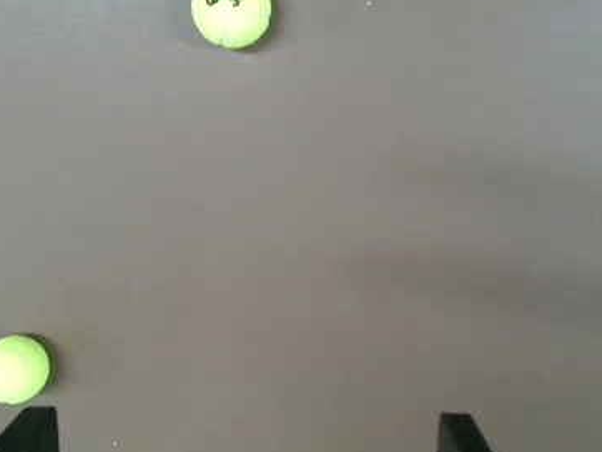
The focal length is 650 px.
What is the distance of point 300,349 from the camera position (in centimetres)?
67.1

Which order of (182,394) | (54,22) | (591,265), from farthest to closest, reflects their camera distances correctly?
(182,394), (591,265), (54,22)

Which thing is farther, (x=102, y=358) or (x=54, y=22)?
(x=102, y=358)

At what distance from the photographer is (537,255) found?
2.101 ft

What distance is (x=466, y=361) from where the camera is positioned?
0.671m

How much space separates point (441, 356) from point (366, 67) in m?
0.303

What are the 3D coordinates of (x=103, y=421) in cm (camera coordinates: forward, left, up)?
(69.9, 21.4, -21.1)

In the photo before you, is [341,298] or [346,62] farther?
[341,298]

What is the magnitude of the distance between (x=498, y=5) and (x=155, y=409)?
0.532 meters

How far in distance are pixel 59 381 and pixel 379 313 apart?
13.73 inches

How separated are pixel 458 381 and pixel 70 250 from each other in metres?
0.420

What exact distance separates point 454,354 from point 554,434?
5.63 inches

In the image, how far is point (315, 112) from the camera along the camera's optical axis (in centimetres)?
60.9

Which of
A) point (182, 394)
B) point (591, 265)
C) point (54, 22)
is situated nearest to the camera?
point (54, 22)

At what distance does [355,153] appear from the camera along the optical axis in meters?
0.618

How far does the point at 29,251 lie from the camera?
65.1cm

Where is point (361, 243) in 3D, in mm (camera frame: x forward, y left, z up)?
(641, -60, -17)

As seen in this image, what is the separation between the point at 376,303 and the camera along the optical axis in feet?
2.154

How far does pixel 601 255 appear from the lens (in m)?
0.639

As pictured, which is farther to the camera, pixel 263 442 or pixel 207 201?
pixel 263 442

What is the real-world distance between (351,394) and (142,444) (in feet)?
0.772

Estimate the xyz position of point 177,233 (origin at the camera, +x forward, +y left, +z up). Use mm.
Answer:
(642, 124, -7)

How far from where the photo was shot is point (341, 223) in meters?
0.636
